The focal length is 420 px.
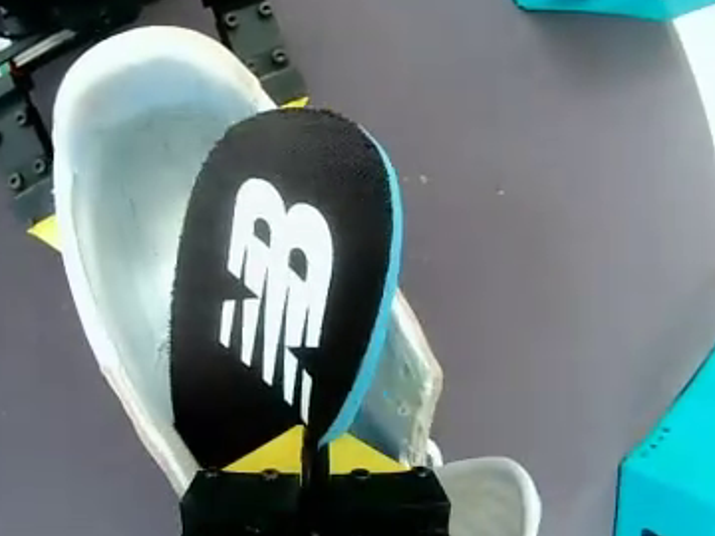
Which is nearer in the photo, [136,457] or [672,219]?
[136,457]

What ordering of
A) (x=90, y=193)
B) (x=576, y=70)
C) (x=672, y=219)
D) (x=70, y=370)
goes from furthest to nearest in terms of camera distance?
1. (x=672, y=219)
2. (x=576, y=70)
3. (x=70, y=370)
4. (x=90, y=193)

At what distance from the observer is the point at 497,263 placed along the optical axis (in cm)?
24.8

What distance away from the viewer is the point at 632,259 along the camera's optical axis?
0.989 ft

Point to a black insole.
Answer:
(279, 284)

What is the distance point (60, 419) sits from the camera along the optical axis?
166 millimetres

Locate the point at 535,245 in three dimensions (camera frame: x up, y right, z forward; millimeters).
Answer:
(15, 118, 259)

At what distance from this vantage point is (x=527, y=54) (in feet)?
0.835

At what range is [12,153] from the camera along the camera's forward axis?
0.362ft

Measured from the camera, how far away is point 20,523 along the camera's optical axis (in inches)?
6.01

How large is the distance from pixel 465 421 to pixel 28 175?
265 mm

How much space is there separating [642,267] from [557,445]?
6.68 inches

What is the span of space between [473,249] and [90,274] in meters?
0.201

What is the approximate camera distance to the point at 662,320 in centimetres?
32.7

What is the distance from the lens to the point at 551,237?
0.263 metres

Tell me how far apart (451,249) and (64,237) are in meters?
0.195

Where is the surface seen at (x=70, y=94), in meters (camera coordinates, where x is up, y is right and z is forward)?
(0.047, -0.075, 0.085)

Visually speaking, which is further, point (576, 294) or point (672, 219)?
point (672, 219)
